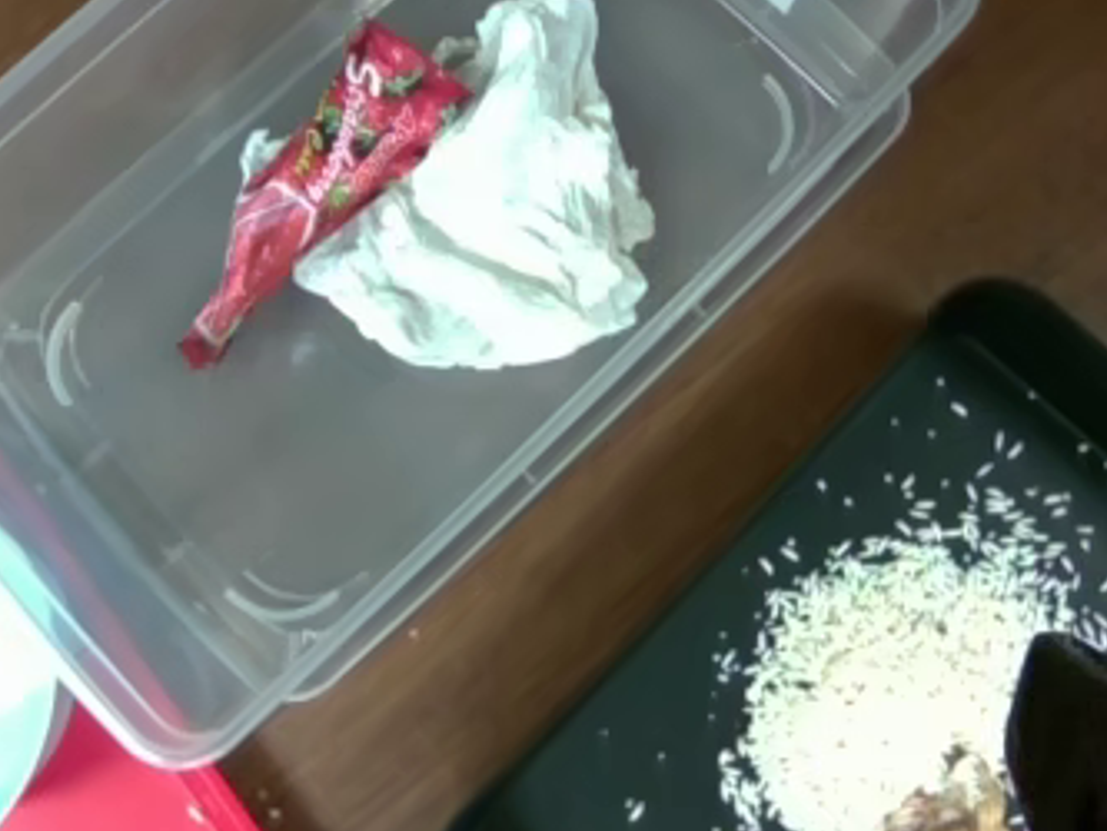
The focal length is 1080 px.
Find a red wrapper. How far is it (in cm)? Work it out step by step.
Pixel: (387, 104)
Endpoints: (190, 360), (421, 51)
Span in pixels = √((421 - 190)² + (360 - 51)²) = 386 px
Physical span ≈ 13.6 cm
Distance from the camera = focal length · physical span / span in pixels = 1080 · 13.6 / 386 = 38.1 cm
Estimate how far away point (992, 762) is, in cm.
35.1
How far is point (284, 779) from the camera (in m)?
0.36
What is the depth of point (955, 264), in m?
0.40
